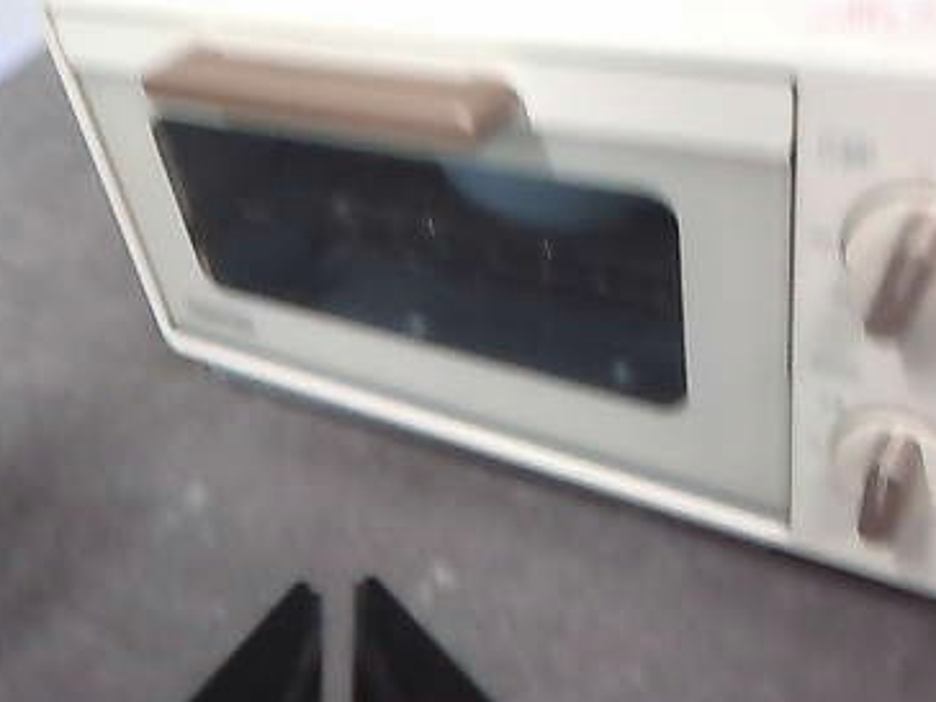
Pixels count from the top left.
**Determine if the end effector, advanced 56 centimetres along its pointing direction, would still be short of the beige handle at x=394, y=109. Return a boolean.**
False

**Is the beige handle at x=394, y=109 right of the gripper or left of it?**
Right.

